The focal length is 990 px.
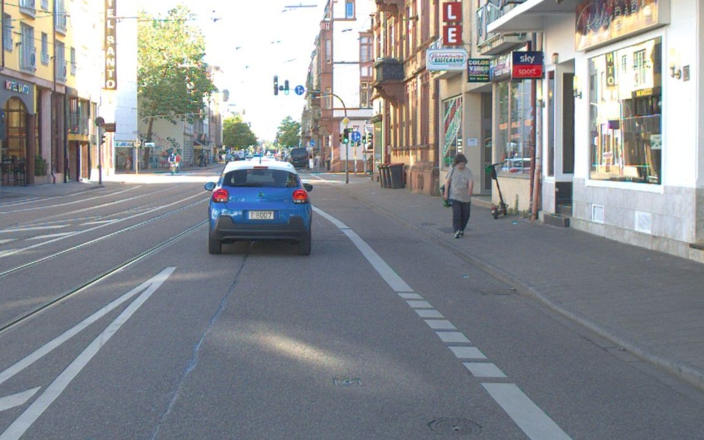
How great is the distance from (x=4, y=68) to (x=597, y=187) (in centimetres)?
3265

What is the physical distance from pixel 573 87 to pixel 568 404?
14517 mm

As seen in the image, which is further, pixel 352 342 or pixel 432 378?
pixel 352 342

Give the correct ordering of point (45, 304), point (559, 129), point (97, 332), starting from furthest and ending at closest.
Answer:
1. point (559, 129)
2. point (45, 304)
3. point (97, 332)

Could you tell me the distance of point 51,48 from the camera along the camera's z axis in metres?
51.7

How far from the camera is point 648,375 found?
25.0 feet

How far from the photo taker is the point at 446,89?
111 ft

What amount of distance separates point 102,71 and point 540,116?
50.1 metres

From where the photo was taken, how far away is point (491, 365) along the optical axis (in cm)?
774

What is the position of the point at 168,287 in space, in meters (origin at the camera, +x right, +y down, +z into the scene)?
(-2.17, 0.75, 11.62)

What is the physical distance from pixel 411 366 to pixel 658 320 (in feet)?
10.4

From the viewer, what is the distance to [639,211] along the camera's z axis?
51.3 ft

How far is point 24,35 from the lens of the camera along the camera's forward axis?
154 ft

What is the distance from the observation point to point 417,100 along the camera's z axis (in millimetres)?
39600

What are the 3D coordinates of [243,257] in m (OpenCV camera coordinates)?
(-1.68, 0.55, 15.26)

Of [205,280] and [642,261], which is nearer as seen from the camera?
[205,280]

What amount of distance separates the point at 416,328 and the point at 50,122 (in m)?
46.7

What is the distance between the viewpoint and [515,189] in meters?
24.0

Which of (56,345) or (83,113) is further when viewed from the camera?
(83,113)

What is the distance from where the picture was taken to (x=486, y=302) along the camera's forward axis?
36.6 ft

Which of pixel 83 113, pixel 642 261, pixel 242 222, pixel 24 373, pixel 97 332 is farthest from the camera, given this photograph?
pixel 83 113

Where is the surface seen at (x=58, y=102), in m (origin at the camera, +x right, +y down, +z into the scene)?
(-16.62, -6.35, 55.06)

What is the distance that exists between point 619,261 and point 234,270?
522cm
